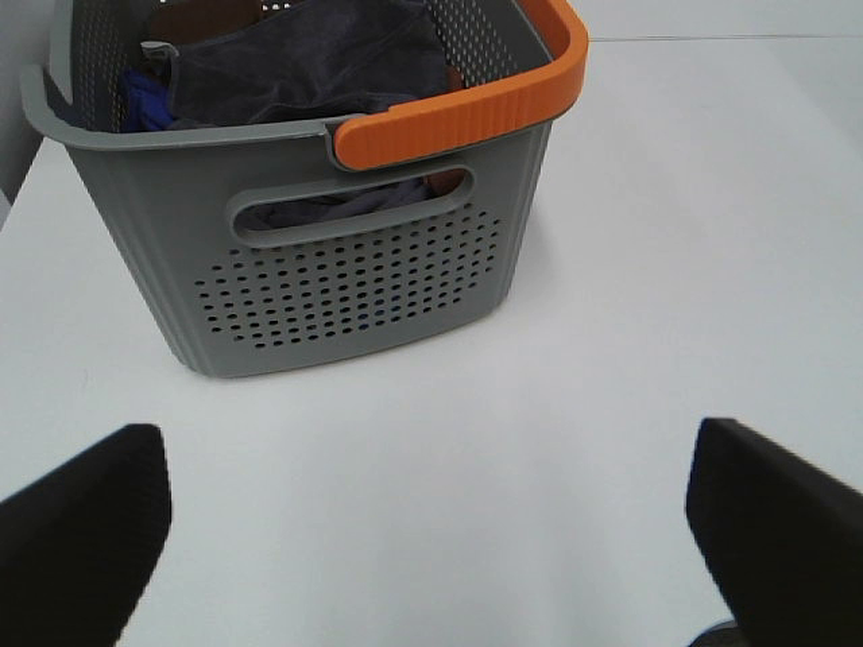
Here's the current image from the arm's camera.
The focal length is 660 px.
**How far must I push the gripper forward so the fingertips line up with the grey perforated basket at (352,270) in millimeters? A rough figure will do. Return JSON.**
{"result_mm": 239}

**how much left or right till im lined up with the grey perforated basket at (352,270)
Use millimeters. A rough figure will do. Return JSON. Positive means right.**
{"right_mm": -38}

